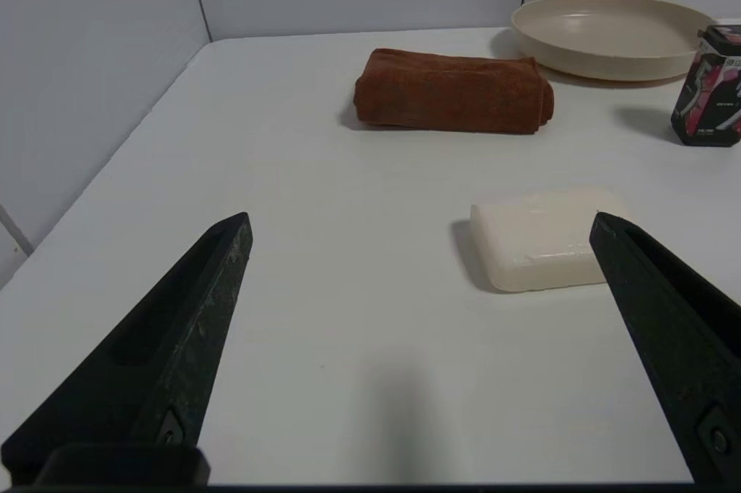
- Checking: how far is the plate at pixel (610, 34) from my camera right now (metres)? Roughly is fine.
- ~0.53 m
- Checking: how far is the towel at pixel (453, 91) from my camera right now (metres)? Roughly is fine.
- ~0.37 m
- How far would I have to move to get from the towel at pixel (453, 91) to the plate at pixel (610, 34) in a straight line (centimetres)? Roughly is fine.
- ~28 cm
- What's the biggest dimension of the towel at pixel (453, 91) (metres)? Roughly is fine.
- ~0.16 m
